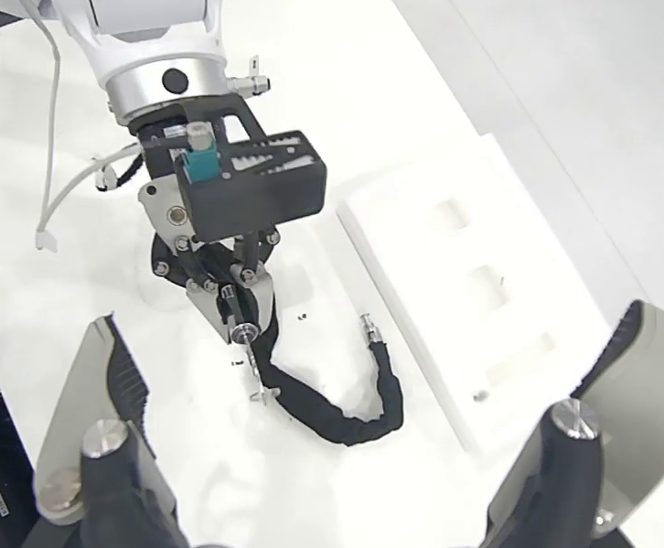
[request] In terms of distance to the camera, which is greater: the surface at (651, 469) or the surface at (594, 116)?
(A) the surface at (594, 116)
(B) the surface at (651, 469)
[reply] (A)
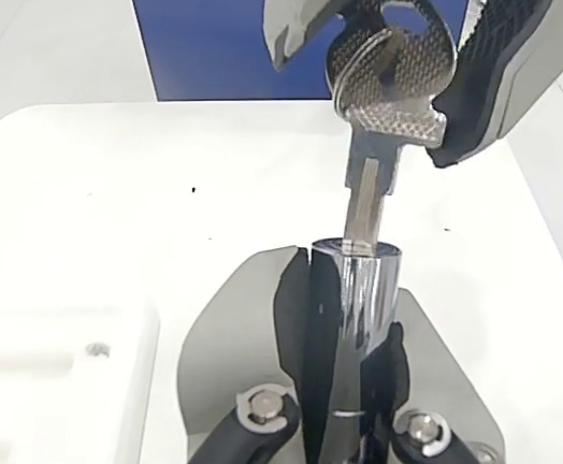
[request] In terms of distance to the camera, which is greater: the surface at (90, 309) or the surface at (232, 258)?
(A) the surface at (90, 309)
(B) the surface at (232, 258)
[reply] (B)
